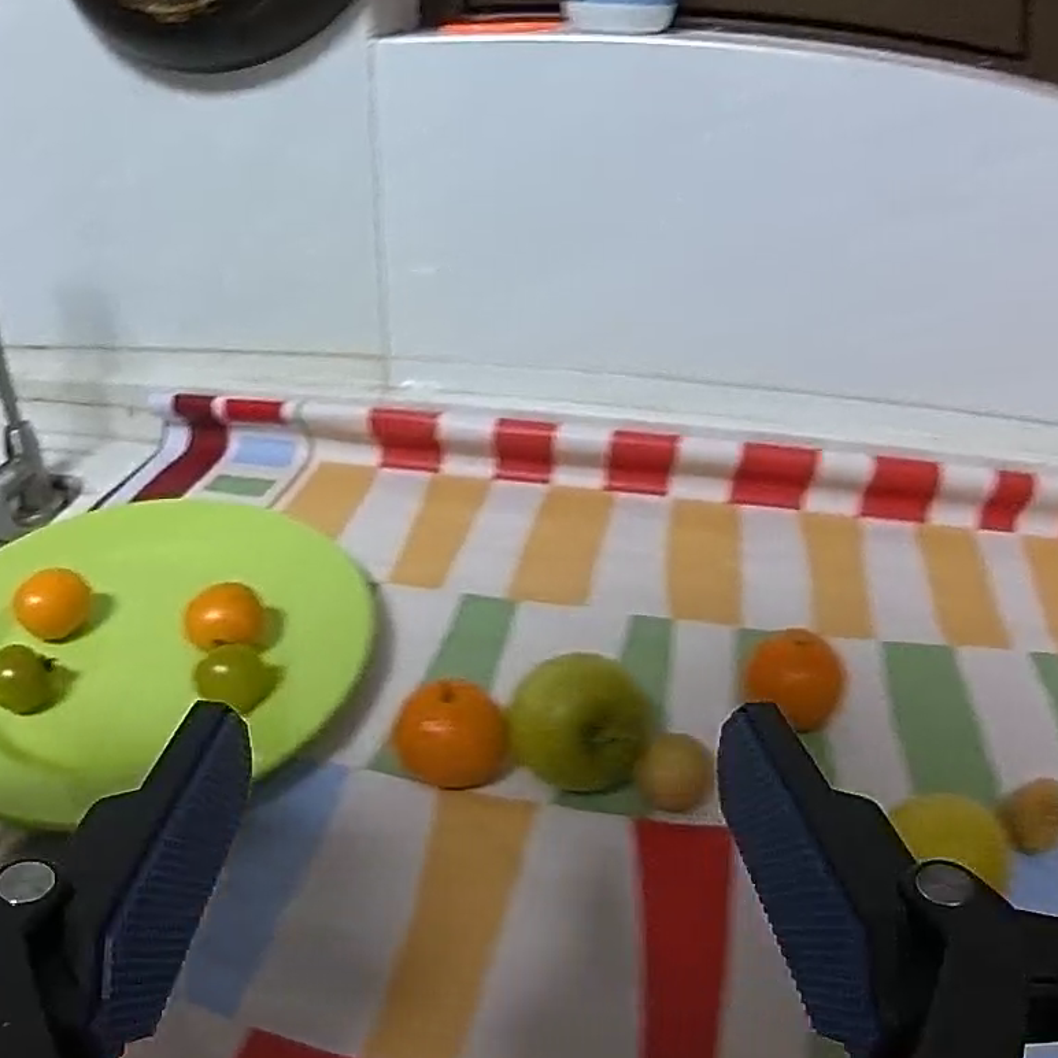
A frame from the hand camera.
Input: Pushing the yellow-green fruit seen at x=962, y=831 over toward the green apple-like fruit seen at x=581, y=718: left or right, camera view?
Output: left
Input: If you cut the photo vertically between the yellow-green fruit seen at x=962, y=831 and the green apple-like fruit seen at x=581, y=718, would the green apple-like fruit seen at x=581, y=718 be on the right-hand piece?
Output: no
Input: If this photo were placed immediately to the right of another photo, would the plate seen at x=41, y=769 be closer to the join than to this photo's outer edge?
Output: yes
